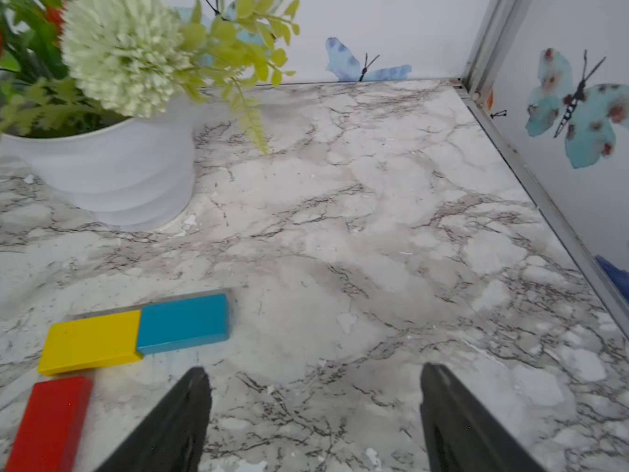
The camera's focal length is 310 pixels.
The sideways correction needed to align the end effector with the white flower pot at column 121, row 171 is 13 cm to the left.
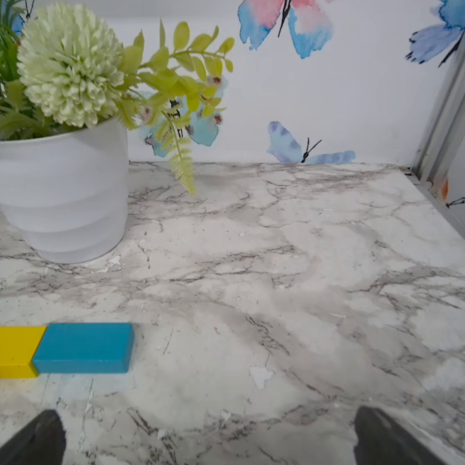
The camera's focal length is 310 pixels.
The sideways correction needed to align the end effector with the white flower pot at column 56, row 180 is 11 cm to the left.
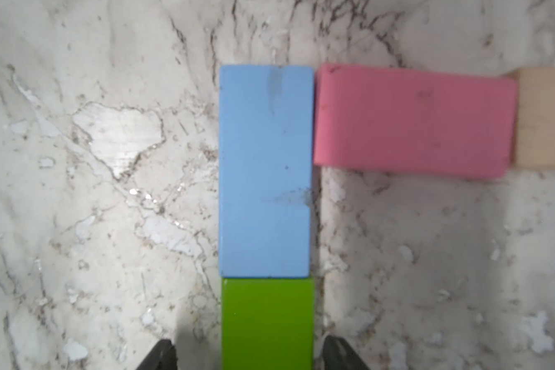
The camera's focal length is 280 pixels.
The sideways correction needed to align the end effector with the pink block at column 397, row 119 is 5 cm to the right.
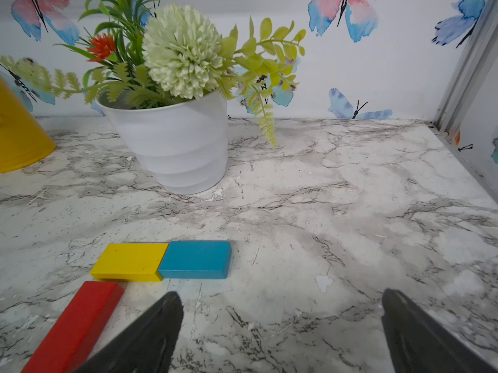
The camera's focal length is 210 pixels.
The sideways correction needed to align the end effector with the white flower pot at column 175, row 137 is 10 cm to the left.
